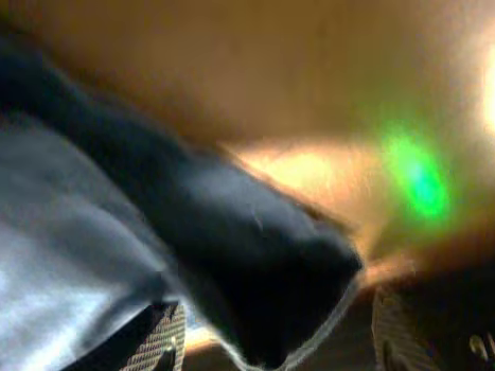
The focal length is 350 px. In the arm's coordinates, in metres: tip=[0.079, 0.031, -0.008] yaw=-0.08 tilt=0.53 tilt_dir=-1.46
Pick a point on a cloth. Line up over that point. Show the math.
Cloth: pixel (104, 223)
Going straight down, the gripper lands at: (274, 303)
Error right in the image ≈ -0.035 m
Error up in the image ≈ 0.035 m
Image right, in the arm's axes = (cos(yaw), sin(yaw)) = (cos(-0.08), sin(-0.08)) = (0.997, -0.080)
Image up, in the arm's axes = (-sin(yaw), cos(yaw)) = (0.080, 0.997)
Move = error right × image right + error up × image up = -0.035 × (0.997, -0.080) + 0.035 × (0.080, 0.997) = (-0.032, 0.038) m
Target = tip + move = (0.079, 0.031) + (-0.032, 0.038) = (0.047, 0.069) m
Distance to move = √((-0.032)² + 0.038²) = 0.050 m
Lined up before the move (within 0.02 m)? 0.050 ≥ 0.02, so no
